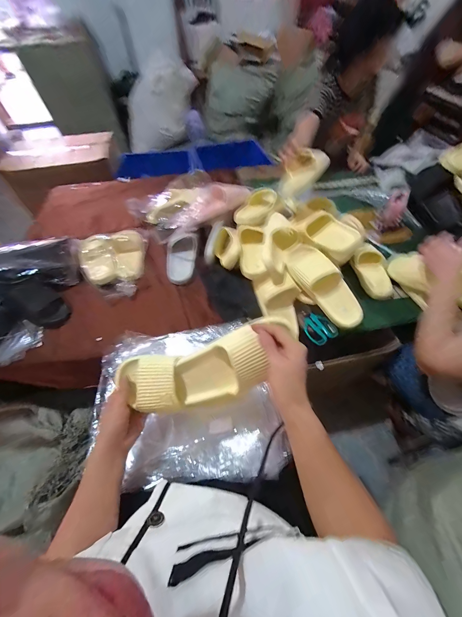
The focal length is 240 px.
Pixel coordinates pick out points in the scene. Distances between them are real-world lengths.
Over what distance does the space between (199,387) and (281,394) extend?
159mm

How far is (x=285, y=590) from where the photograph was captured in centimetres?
14.7

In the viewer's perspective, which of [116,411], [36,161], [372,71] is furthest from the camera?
[36,161]

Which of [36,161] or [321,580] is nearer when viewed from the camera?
[321,580]

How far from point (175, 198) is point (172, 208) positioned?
0.040 meters

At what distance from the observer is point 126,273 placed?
2.671ft

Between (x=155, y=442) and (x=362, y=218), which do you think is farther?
(x=362, y=218)

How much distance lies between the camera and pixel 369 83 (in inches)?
43.41

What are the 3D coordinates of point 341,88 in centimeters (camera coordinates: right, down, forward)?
(50.9, -101.4, 109.1)

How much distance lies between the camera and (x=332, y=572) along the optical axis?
0.481 ft

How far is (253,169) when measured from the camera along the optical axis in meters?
1.210

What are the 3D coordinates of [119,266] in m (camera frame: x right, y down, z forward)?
(-0.386, -0.144, 0.817)

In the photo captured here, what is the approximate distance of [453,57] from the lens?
50.29 inches

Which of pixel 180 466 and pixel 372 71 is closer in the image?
pixel 180 466

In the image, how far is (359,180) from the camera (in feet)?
3.898

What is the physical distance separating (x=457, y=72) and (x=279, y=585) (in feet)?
7.319

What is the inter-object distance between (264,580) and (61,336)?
0.784 m

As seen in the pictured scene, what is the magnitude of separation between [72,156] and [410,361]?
212.4cm

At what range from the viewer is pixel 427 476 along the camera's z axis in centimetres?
50.0

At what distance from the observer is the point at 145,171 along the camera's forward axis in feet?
6.419

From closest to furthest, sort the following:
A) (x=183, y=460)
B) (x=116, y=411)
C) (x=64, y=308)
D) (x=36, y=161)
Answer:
(x=116, y=411), (x=183, y=460), (x=64, y=308), (x=36, y=161)

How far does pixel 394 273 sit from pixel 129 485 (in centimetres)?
90.0

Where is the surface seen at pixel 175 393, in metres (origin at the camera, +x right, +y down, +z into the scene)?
(-0.098, 0.151, 0.420)
